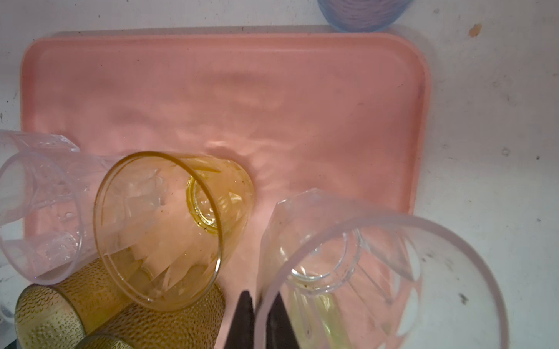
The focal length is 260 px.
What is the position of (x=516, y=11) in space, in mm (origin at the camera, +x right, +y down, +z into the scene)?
(150, -98, 173)

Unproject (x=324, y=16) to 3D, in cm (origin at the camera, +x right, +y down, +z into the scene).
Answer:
(3.3, -11.1, 19.1)

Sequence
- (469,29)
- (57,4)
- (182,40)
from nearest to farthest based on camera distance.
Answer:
(469,29) → (182,40) → (57,4)

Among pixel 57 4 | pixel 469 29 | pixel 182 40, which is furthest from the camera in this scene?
pixel 57 4

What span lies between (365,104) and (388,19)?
0.174ft

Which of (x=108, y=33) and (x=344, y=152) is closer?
(x=344, y=152)

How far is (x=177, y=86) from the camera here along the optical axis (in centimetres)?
22.4

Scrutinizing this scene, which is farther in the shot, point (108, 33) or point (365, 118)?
point (108, 33)

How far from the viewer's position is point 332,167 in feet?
0.678

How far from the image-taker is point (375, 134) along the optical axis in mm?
197

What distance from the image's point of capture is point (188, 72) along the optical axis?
220 millimetres

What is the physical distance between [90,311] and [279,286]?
0.583 feet

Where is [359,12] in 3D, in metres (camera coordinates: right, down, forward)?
(0.045, -0.087, 0.147)

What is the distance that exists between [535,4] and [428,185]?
122 millimetres

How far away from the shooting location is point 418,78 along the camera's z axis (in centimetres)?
18.4

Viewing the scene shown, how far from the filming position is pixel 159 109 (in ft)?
0.758

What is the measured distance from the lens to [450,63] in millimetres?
183

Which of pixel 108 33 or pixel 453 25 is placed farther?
pixel 108 33

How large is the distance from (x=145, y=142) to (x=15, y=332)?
173 mm

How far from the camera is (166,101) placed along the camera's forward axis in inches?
8.99

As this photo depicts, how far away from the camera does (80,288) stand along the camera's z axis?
0.615 ft

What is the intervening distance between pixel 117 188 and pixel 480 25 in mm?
256

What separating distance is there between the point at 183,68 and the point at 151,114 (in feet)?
0.170
